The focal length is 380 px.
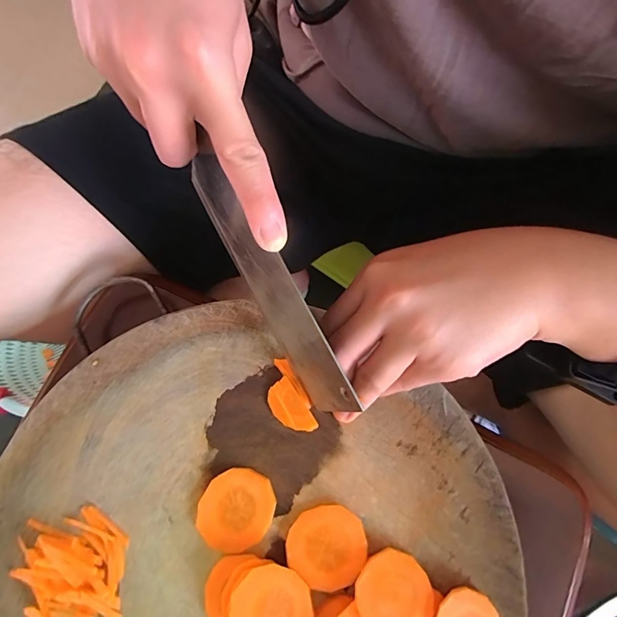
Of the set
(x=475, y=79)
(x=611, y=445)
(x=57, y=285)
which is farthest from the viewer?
(x=57, y=285)

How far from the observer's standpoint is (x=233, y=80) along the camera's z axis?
17.5cm

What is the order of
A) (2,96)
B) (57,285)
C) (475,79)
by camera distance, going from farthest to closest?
(2,96), (57,285), (475,79)

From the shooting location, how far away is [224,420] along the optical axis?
0.842 feet

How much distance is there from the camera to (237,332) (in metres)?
0.270

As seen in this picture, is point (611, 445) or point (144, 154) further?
point (144, 154)

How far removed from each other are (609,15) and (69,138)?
377mm

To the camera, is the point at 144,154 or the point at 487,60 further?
the point at 144,154

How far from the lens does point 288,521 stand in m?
0.242

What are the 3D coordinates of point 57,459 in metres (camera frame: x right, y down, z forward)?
(-0.166, 0.100, 0.249)

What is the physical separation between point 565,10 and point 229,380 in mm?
272

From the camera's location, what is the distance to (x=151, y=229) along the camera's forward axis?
0.363 m

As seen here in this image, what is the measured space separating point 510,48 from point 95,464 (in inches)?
14.25

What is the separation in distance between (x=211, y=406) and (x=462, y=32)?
283mm

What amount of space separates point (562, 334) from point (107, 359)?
27.9 cm

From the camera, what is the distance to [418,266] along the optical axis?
193 mm

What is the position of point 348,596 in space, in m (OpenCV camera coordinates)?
(0.024, 0.173, 0.226)

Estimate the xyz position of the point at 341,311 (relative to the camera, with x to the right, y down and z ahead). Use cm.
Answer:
(1.9, 0.2, 22.1)

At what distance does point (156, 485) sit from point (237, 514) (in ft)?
0.188

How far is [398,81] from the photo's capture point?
26.2cm

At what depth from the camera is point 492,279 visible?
18.0cm

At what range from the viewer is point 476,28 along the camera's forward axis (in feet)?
0.721

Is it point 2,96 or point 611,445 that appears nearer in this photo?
point 611,445
